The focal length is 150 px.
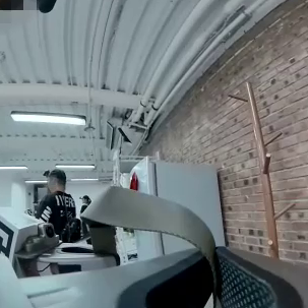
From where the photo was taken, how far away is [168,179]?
3.114 feet

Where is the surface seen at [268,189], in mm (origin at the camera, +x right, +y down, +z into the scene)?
(387, 119, 415)

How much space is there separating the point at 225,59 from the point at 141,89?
1.469m

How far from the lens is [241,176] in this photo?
3.011 ft

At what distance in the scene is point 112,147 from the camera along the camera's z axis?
372.7cm

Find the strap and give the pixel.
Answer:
(153,214)

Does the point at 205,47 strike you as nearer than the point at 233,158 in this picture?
No

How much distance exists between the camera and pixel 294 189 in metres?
0.539

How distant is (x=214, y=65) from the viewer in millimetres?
1353

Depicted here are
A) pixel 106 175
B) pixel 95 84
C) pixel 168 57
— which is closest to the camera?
pixel 168 57

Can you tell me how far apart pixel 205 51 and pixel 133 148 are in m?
2.864

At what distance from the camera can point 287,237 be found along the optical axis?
0.528 m

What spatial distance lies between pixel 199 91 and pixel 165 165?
3.401ft

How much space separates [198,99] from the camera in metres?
1.572

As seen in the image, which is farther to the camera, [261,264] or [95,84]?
[95,84]

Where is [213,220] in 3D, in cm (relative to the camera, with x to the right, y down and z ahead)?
(38.6, 47.2, 95.2)

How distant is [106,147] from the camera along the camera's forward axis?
3862 mm

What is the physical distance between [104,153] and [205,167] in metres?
3.650
